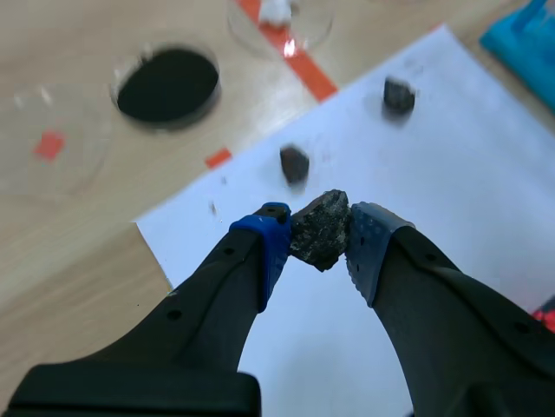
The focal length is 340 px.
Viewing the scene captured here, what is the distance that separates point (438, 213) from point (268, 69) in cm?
17.1

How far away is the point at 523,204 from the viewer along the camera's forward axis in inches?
9.43

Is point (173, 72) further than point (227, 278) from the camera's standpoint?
Yes

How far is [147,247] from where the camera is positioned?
23.2 centimetres

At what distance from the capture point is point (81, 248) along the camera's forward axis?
0.232 meters

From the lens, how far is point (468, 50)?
279 millimetres

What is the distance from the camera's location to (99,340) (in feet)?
0.705

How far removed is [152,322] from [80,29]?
0.312 meters

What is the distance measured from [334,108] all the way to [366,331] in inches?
6.43

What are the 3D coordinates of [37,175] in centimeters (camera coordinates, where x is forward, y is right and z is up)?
(24.6, -17.7, 2.8)

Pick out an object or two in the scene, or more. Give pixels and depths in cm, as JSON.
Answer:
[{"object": "dark mineral", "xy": [321, 225], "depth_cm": 13.7}, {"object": "white sheet", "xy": [459, 156], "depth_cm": 25.1}]

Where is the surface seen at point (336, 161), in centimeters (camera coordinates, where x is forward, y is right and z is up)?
(24.9, 4.1, 3.9)

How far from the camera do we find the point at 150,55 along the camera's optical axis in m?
0.276

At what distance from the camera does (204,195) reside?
24.2 centimetres

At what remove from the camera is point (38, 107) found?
0.864ft

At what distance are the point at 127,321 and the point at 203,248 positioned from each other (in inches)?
2.61

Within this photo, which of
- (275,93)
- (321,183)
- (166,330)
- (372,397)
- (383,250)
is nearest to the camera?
(166,330)

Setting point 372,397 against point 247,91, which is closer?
point 372,397
